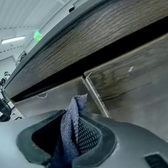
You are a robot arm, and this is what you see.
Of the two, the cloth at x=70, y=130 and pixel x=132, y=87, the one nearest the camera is the cloth at x=70, y=130.
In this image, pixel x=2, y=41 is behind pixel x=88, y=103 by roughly 138 centimetres.
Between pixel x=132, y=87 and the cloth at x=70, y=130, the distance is 12 centimetres.
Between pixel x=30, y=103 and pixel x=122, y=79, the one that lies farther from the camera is pixel x=30, y=103.
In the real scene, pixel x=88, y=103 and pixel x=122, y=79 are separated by 8 centimetres, point to point.
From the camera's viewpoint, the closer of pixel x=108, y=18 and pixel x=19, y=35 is pixel x=108, y=18.
